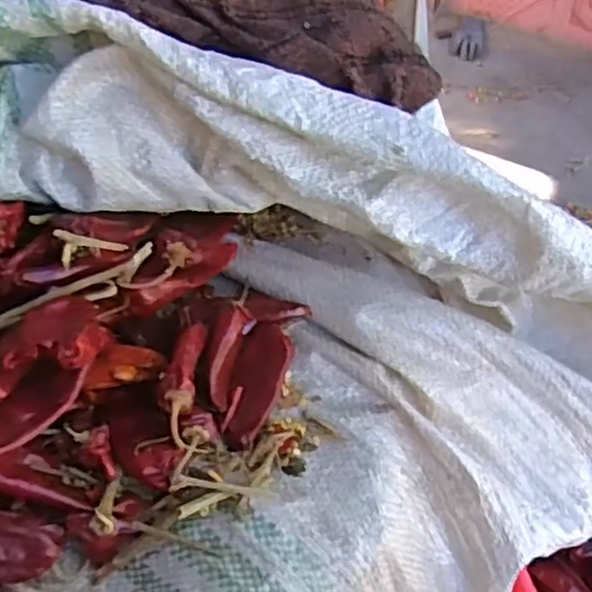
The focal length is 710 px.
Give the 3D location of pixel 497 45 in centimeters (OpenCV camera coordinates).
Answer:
(47.4, -58.8, 159.8)

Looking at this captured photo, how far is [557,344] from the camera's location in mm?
501

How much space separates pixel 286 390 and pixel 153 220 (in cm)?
12.9

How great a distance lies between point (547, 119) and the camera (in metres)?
1.419

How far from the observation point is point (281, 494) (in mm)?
374

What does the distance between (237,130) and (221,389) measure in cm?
13.9

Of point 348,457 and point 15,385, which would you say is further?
point 348,457

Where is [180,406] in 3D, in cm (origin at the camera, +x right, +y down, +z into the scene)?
(-5.4, 5.2, 35.4)

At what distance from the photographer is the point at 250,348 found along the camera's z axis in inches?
16.46

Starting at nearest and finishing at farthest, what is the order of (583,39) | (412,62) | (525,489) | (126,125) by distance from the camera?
(126,125) < (525,489) < (412,62) < (583,39)

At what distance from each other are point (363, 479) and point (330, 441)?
0.028 metres

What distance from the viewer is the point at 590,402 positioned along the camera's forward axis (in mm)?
442

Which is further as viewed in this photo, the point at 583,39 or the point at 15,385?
the point at 583,39

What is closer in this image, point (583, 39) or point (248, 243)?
point (248, 243)

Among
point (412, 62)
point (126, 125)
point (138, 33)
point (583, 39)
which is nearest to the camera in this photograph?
point (138, 33)

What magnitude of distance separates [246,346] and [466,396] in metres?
0.140

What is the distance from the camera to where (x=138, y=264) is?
1.293 ft

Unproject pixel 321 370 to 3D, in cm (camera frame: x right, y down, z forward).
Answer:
(1.6, 4.4, 42.4)

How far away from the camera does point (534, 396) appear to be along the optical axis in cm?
45.2

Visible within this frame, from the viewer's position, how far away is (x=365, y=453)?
1.309ft

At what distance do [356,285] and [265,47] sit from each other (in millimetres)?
160

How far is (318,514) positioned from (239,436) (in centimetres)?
6.0

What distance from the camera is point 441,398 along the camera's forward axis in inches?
16.93
